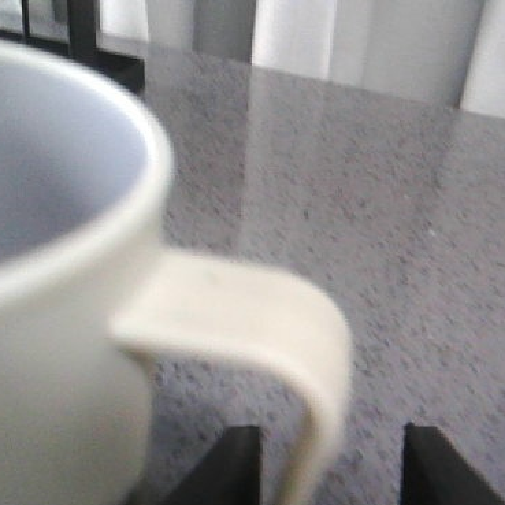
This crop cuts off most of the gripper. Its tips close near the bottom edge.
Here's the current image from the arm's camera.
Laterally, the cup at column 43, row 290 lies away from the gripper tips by 28 mm to the left.
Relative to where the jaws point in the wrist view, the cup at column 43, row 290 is 52 mm up.
